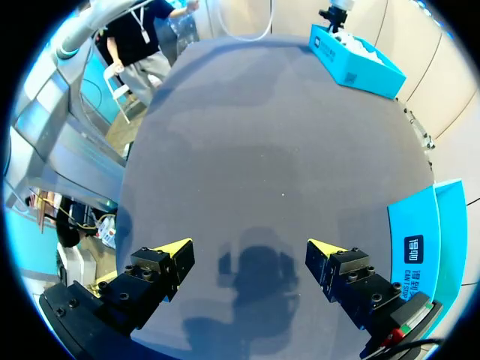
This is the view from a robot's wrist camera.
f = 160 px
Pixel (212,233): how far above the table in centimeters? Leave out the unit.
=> 0.0
